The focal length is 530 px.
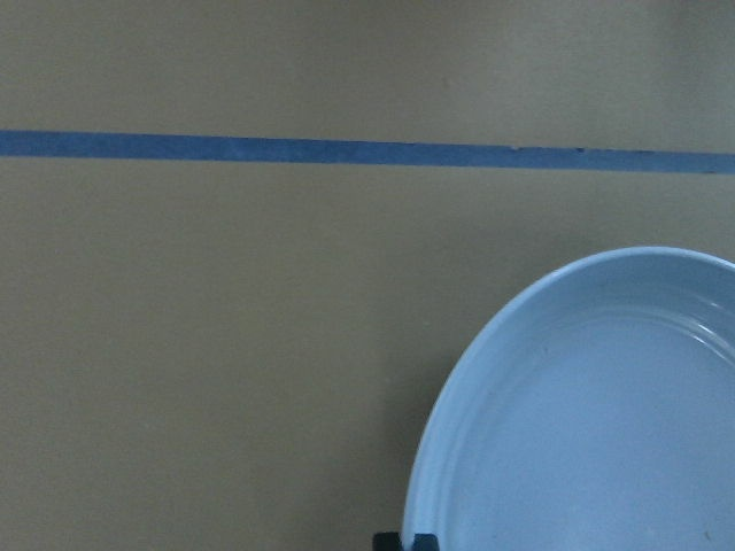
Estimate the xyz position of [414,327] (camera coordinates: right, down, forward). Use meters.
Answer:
(0.018, 0.019, 0.206)

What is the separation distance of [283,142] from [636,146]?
0.511 feet

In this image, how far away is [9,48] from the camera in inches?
7.65

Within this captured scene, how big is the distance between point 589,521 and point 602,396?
46 millimetres

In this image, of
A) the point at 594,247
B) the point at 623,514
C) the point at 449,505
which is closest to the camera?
the point at 449,505

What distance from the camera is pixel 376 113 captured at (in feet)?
0.712

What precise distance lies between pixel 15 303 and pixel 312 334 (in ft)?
0.335

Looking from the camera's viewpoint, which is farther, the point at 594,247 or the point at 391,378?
the point at 594,247

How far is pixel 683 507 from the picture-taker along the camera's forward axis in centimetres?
20.4

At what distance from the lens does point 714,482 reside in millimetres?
208

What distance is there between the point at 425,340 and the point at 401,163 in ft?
0.235

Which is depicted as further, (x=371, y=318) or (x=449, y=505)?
(x=371, y=318)

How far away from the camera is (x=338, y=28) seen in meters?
0.220

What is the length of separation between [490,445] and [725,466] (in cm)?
10.1

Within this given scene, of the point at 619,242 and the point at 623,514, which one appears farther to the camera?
the point at 619,242

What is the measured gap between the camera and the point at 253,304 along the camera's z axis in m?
0.196

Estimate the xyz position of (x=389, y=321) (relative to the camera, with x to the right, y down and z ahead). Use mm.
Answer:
(8, 17, 205)

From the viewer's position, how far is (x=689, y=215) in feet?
0.779

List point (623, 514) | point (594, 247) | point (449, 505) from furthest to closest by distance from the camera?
point (594, 247) → point (623, 514) → point (449, 505)

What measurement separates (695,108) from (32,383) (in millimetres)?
296

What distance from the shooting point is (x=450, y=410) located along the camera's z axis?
179 mm

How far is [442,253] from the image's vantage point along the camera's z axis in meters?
0.213

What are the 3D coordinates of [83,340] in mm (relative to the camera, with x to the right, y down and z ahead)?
(-98, 21, 184)
